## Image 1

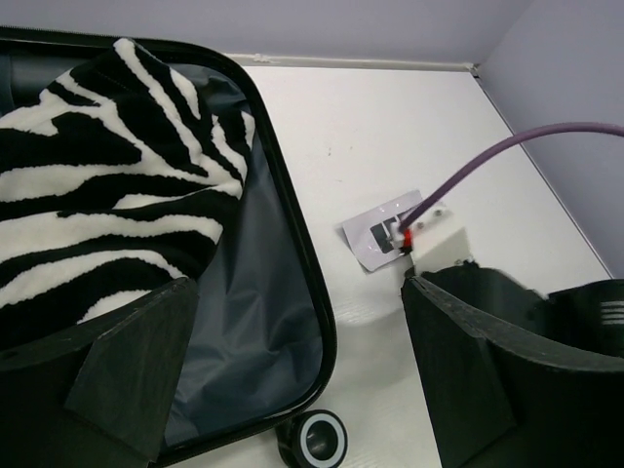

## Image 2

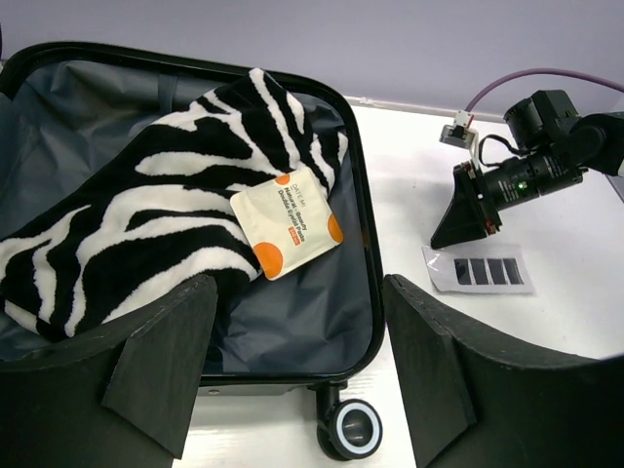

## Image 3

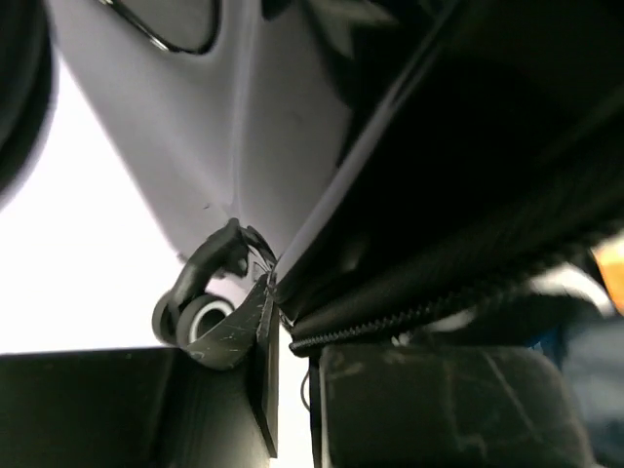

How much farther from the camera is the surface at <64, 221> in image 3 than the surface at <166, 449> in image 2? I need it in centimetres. 26.8 cm.
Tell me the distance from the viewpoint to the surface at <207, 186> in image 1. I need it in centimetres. 37.3 cm.
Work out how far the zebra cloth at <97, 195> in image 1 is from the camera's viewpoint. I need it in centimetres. 33.8 cm.
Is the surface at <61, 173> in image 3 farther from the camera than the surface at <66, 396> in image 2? Yes.
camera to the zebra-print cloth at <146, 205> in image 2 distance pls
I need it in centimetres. 38.1 cm.
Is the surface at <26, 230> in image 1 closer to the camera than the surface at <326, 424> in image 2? Yes.
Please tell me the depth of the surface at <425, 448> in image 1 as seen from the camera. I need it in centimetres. 42.4 cm.
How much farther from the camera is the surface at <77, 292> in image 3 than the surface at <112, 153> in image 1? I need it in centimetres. 5.4 cm.
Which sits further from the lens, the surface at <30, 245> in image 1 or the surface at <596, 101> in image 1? The surface at <596, 101> in image 1.
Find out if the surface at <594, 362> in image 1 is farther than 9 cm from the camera No.
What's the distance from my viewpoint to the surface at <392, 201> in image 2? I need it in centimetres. 60.3 cm.
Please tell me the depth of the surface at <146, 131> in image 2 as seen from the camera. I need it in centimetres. 45.4 cm.
